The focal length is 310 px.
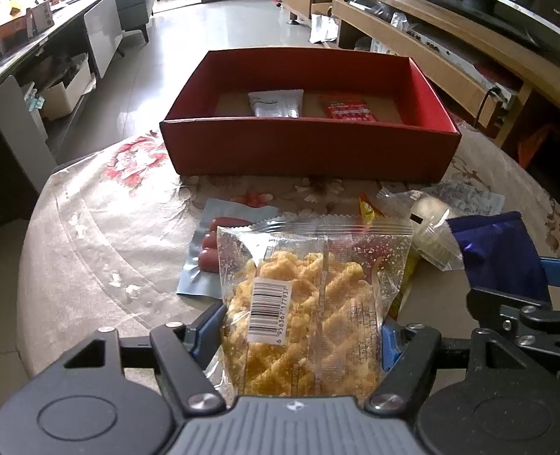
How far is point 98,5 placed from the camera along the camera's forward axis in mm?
802

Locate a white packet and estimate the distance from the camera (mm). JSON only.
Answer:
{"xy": [278, 102], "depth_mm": 355}

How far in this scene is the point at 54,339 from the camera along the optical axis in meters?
0.20

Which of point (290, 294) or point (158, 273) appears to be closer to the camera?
point (290, 294)

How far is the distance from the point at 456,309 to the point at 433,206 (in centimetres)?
8.9

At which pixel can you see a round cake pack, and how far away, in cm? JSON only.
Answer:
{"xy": [434, 227], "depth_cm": 21.3}

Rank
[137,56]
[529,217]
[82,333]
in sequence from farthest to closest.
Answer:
[137,56] → [529,217] → [82,333]

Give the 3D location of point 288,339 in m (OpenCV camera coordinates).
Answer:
(0.003, 0.042, 0.113)

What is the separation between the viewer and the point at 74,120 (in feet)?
2.24

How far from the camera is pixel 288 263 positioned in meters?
0.13

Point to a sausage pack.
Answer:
(213, 247)

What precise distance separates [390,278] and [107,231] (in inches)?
10.12

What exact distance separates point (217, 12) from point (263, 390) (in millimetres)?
2297

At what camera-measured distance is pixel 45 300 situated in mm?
226

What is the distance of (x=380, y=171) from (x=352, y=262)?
0.19 m

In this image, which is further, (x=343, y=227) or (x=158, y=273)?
(x=158, y=273)

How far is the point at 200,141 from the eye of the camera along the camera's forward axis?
0.27 m

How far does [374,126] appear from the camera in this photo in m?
0.25

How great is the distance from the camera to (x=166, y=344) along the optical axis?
86mm

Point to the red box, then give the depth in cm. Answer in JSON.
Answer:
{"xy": [313, 143], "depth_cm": 27.0}

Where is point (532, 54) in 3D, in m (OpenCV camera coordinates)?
(0.491, -0.351, 0.389)

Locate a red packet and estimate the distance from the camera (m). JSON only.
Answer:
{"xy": [348, 111], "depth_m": 0.358}
